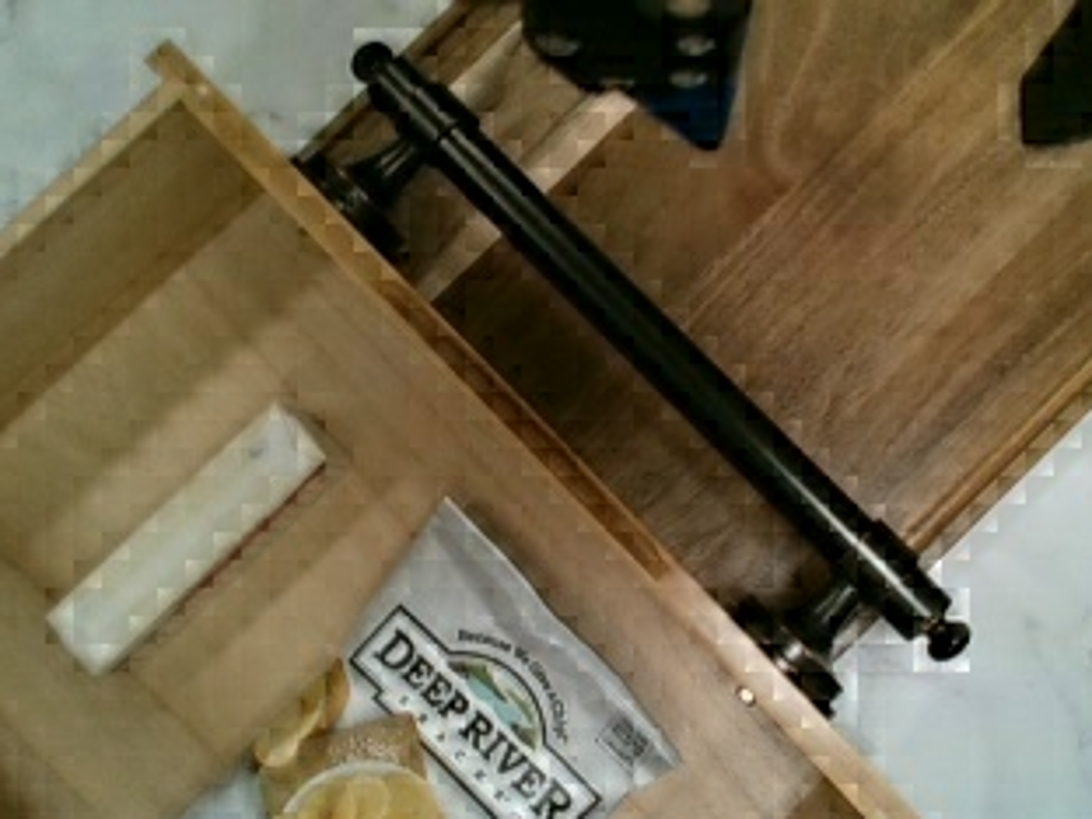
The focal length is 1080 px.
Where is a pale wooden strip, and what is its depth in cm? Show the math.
Location: (183, 533)
Endpoints: (72, 648), (303, 424)
Span in the image = sqrt((303 - 72)^2 + (648 - 424)^2) = 322 px
True span: about 11.1 cm
Depth = focal length * true span / span in the image = 1080 * 11.1 / 322 = 37.2 cm
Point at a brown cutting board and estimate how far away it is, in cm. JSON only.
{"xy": [974, 264], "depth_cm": 44.5}
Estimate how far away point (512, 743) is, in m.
0.382
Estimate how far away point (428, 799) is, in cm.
37.6
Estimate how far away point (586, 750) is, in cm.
38.6
